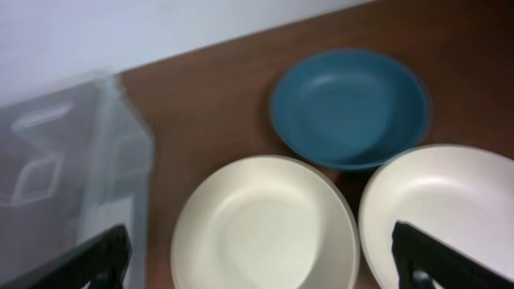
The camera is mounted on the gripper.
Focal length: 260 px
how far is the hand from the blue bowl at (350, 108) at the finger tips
Approx. 0.354 m.
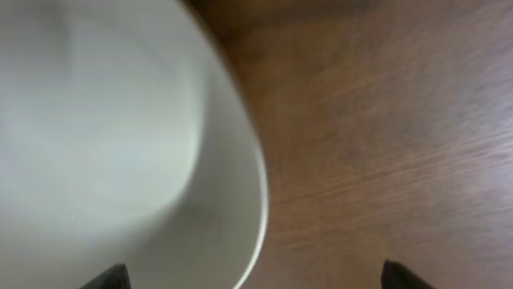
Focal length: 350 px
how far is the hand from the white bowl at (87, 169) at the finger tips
Approx. 0.135 m.
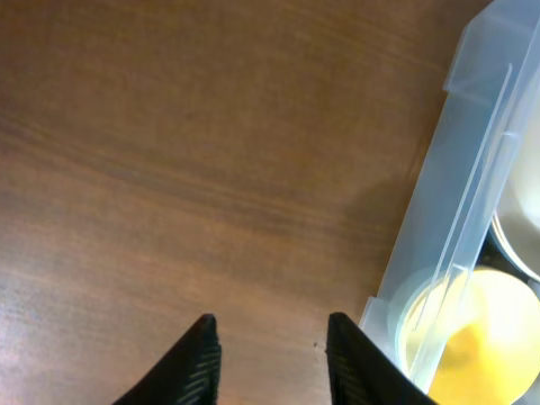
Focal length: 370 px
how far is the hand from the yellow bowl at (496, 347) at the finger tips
Approx. 0.300 m.
